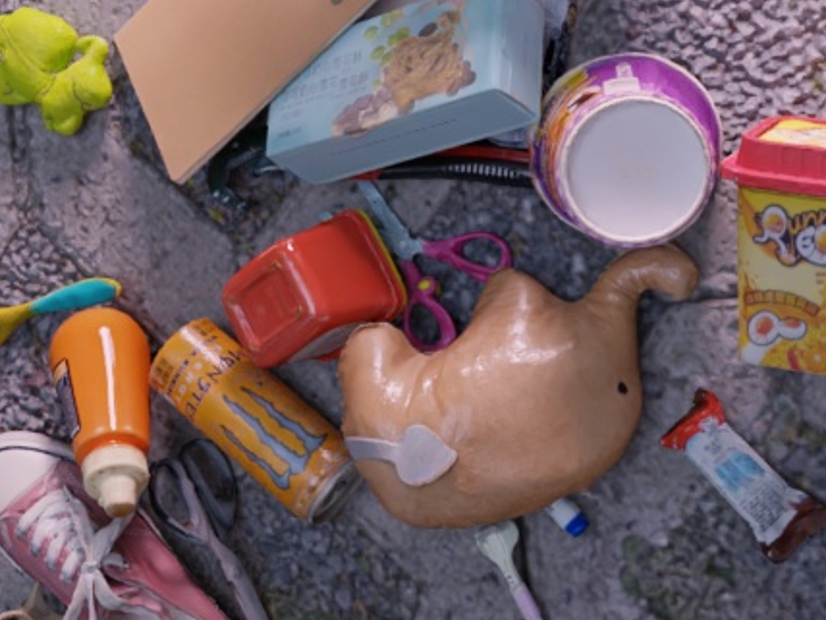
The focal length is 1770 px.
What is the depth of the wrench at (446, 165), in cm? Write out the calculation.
Edges: (206, 173), (530, 150)
Real size across the line of sight ≈ 20.0 cm
Apparent size = √((530 - 206)² + (173 - 150)²) = 325 px
Distance = focal length × real size / apparent size = 1770 × 20.0 / 325 = 108.9 cm
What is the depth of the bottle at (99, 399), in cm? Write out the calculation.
Edges: (78, 310), (132, 512)
Real size across the line of sight ≈ 13.3 cm
Apparent size = √((132 - 78)² + (512 - 310)²) = 209 px
Distance = focal length × real size / apparent size = 1770 × 13.3 / 209 = 112.6 cm
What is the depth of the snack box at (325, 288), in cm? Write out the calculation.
Edges: (233, 334), (389, 252)
Real size across the line of sight ≈ 10.7 cm
Apparent size = √((389 - 233)² + (334 - 252)²) = 176 px
Distance = focal length × real size / apparent size = 1770 × 10.7 / 176 = 107.6 cm
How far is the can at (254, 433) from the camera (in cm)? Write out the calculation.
Edges: (165, 340), (346, 498)
Real size across the line of sight ≈ 15.2 cm
Apparent size = √((346 - 165)² + (498 - 340)²) = 240 px
Distance = focal length × real size / apparent size = 1770 × 15.2 / 240 = 112.1 cm
